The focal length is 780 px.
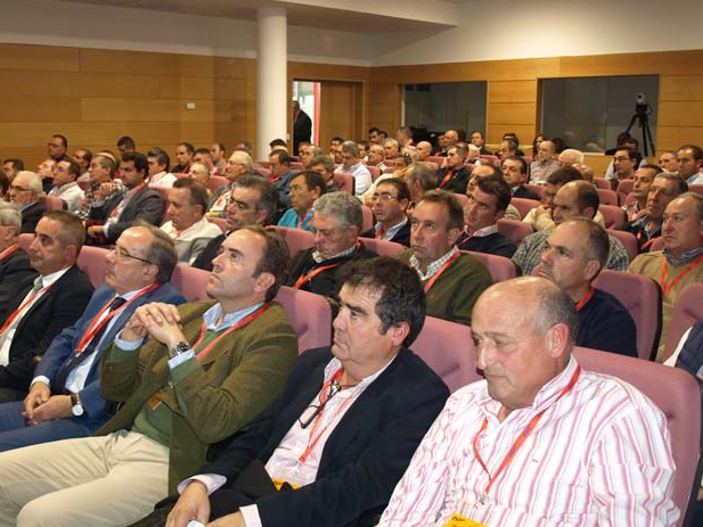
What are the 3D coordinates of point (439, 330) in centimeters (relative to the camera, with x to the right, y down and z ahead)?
(25, 19, 221)

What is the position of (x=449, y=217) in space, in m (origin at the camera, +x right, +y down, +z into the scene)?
(0.42, -0.19, 3.36)

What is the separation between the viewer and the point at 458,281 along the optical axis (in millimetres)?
3202

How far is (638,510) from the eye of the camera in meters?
1.51

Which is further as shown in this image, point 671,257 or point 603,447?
point 671,257

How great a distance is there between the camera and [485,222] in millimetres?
4321

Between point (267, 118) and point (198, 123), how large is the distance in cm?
180

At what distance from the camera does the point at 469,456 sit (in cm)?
172

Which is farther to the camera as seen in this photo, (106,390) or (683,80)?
(683,80)

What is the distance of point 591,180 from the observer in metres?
6.93

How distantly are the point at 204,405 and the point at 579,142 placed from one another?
1232cm

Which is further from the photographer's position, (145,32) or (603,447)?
(145,32)

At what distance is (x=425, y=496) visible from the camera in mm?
1726

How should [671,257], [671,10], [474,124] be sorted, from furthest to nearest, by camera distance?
[474,124] > [671,10] > [671,257]

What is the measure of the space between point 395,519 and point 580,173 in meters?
4.59

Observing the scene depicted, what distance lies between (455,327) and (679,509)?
2.48 feet

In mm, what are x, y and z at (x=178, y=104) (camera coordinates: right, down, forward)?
(-2928, -2692, 13142)

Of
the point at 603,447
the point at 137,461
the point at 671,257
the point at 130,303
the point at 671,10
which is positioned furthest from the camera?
the point at 671,10

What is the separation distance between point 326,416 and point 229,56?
12503 mm

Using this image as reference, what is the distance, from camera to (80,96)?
472 inches

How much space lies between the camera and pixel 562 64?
12939mm

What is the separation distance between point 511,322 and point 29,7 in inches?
450

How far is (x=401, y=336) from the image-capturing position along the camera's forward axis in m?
2.03
